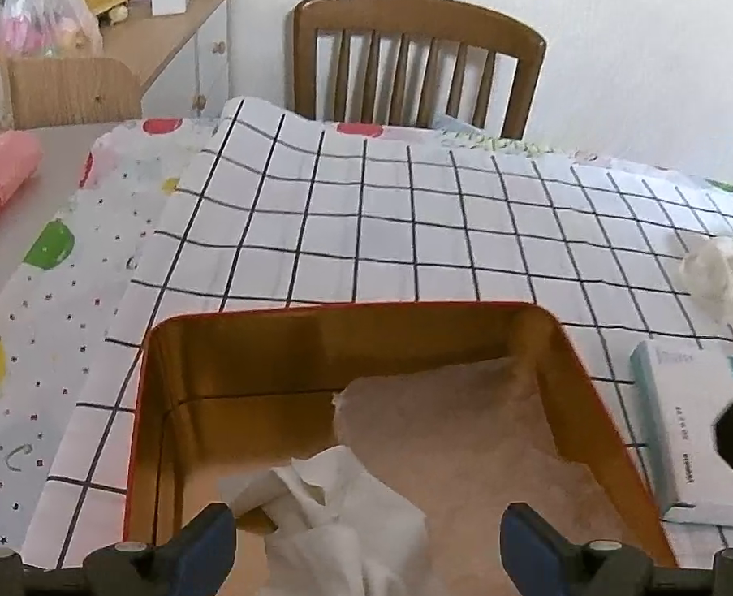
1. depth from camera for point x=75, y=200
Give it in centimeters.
Approximately 43.2 cm.
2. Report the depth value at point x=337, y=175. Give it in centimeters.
Approximately 47.8 cm.
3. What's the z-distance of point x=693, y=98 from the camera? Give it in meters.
Approximately 1.182 m.
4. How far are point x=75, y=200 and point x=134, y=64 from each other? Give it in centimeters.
Approximately 28.2 cm.
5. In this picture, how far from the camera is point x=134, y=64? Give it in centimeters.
Approximately 63.2 cm.
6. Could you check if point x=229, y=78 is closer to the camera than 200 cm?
Yes.
